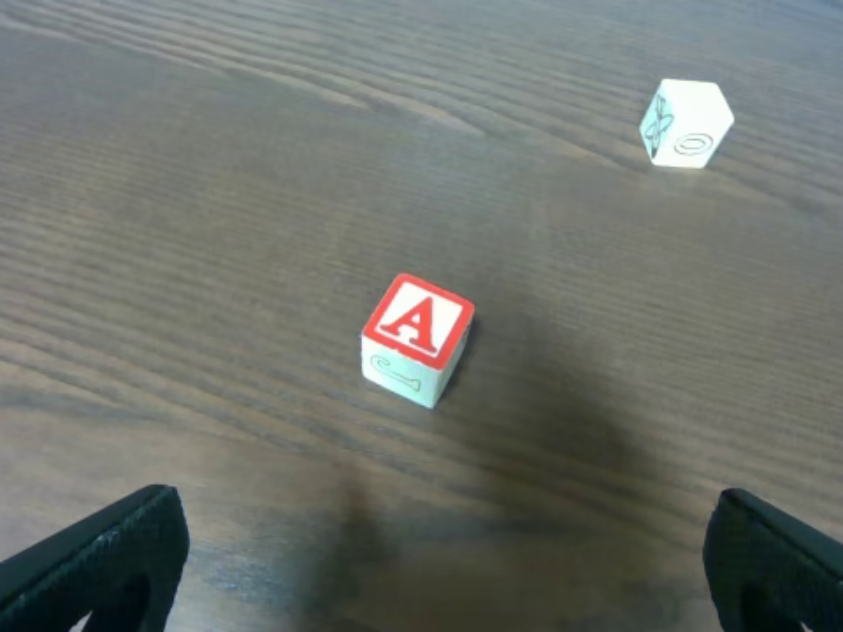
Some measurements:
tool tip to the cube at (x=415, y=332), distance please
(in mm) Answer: roughly 97 mm
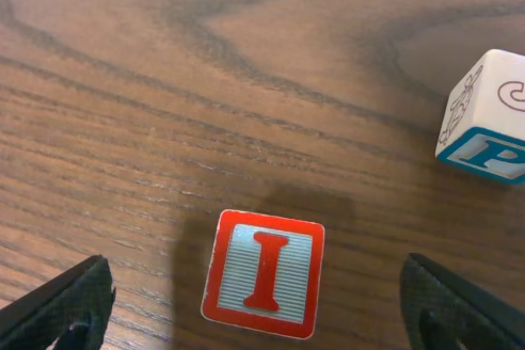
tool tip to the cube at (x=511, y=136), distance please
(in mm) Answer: roughly 88 mm
